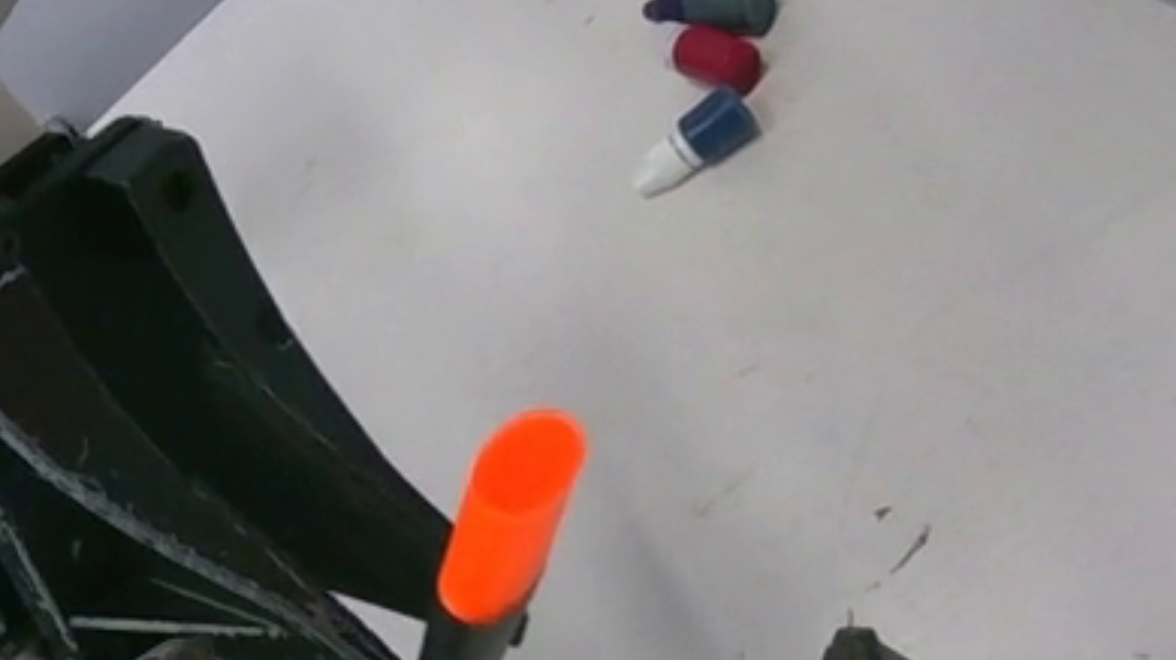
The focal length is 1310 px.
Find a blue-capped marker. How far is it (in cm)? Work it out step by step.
Location: (719, 128)
Edge pixels: (638, 175), (745, 108)
Span in the image = sqrt((745 - 638)**2 + (175 - 108)**2) = 126 px
Real span ~ 4.8 cm
Depth = focal length * real span / span in the image = 1310 * 4.8 / 126 = 49.9 cm
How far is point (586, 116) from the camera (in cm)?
55.5
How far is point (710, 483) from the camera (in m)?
0.431
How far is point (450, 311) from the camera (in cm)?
54.5
